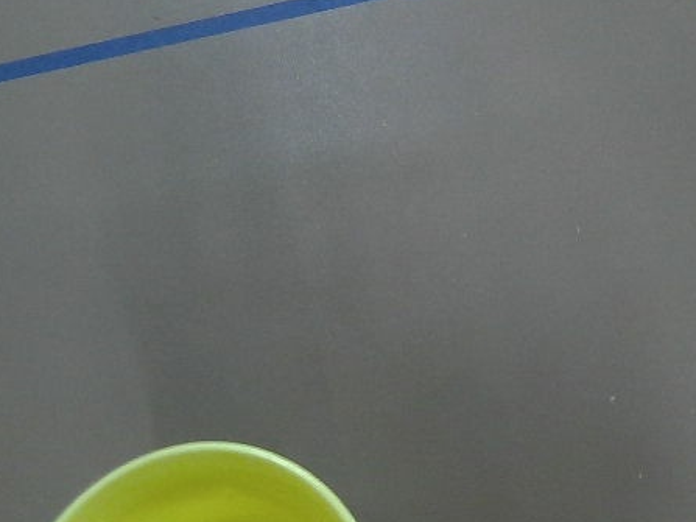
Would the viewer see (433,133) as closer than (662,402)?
No

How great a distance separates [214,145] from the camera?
0.344m

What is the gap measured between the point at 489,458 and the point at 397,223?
0.359 ft

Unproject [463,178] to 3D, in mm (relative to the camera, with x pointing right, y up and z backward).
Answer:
(54, 39, -336)

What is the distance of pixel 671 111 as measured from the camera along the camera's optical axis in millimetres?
339

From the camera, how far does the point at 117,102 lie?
1.148ft

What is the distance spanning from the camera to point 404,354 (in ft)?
1.052

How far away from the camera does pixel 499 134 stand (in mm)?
340

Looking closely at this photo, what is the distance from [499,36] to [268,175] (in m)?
0.132

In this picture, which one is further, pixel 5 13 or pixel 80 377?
pixel 5 13

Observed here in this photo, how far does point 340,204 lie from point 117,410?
137 millimetres

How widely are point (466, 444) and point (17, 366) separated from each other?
203 millimetres

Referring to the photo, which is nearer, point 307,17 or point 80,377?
point 80,377

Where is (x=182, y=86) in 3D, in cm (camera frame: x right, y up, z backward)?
(-8.2, 8.7, -35.0)

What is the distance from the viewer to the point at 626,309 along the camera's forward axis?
1.055 ft

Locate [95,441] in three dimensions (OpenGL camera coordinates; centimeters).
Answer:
(-11.1, -8.0, -31.6)

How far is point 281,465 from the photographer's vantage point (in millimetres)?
178

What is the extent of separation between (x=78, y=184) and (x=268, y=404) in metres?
0.140

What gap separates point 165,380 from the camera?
1.053 feet

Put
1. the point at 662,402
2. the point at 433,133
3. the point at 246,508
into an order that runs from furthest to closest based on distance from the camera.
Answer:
the point at 433,133, the point at 662,402, the point at 246,508

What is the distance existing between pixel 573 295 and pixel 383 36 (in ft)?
0.502

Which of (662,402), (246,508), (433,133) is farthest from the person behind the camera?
(433,133)

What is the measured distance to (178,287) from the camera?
1.082 feet
